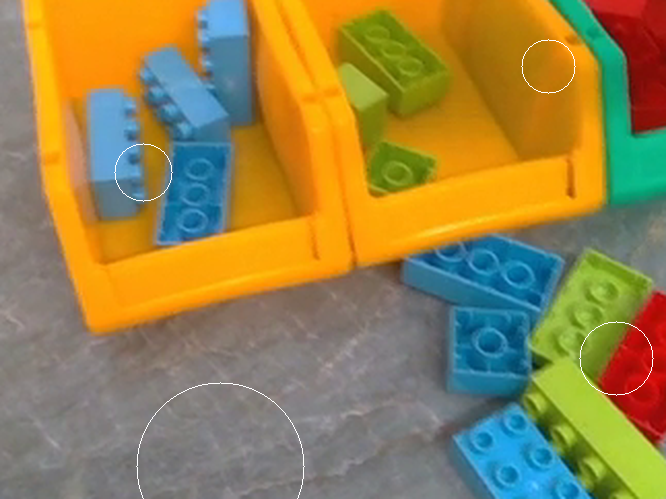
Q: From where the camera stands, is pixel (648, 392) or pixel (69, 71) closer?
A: pixel (648, 392)
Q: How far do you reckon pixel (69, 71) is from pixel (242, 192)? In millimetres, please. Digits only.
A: 115
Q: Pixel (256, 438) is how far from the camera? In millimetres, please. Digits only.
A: 344
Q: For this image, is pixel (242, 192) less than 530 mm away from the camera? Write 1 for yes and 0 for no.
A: 1
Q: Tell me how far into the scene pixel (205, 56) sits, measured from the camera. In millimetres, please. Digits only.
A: 412
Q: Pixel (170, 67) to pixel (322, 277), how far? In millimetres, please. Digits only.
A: 151
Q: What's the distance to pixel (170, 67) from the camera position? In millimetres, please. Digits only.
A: 426
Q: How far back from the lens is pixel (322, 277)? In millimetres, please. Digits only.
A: 362
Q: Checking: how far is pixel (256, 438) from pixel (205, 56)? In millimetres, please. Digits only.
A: 195
